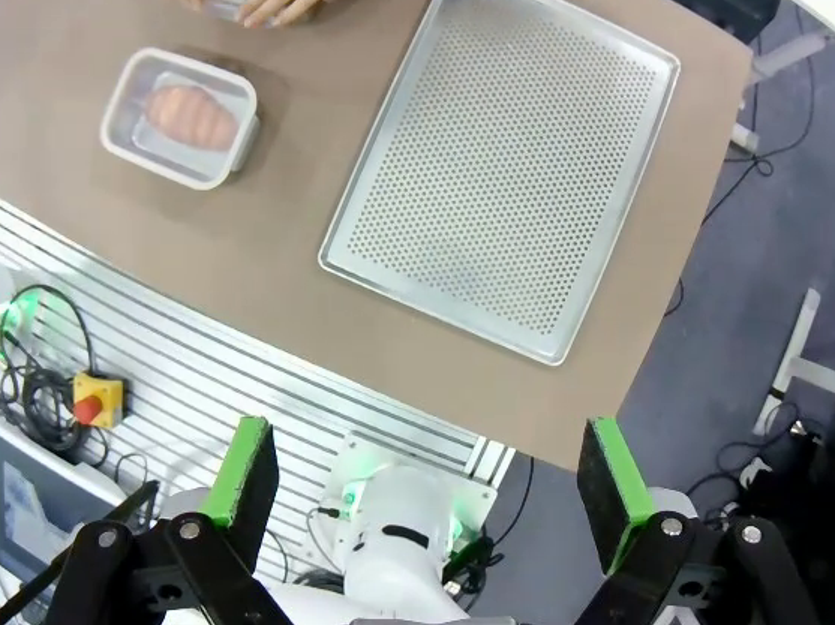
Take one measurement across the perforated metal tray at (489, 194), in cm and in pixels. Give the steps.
True span ≈ 30.8 cm
Edge pixels: (382, 108), (625, 213)
Span in pixels = sqrt((625 - 382)^2 + (213 - 108)^2) = 265 px
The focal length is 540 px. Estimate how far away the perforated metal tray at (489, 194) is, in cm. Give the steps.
Depth = focal length * true span / span in pixels = 540 * 30.8 / 265 = 62.8 cm
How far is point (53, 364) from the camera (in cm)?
79.7
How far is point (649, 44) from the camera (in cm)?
58.0
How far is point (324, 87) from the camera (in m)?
0.608
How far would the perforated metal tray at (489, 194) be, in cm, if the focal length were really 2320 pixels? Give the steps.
Depth = focal length * true span / span in pixels = 2320 * 30.8 / 265 = 269.6 cm
